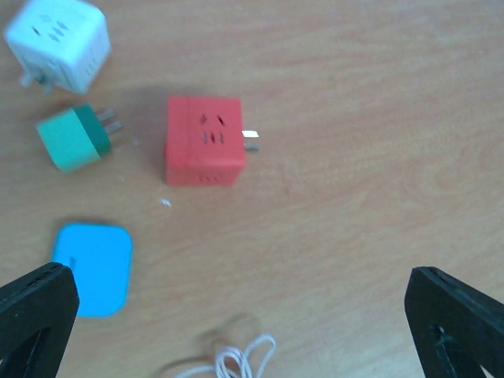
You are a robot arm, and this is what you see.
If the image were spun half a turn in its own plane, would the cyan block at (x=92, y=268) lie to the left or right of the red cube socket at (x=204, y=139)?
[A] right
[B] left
[A] right
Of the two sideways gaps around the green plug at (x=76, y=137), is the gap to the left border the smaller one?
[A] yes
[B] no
[A] yes
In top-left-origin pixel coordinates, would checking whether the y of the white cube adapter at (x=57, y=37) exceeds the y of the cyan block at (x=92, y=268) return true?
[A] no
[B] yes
[A] no
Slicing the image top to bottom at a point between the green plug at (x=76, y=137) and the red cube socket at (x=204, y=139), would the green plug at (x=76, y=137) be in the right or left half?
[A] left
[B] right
[A] left
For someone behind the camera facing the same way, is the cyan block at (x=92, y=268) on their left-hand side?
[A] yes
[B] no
[A] yes
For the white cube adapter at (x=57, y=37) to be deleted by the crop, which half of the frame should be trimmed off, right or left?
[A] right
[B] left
[B] left
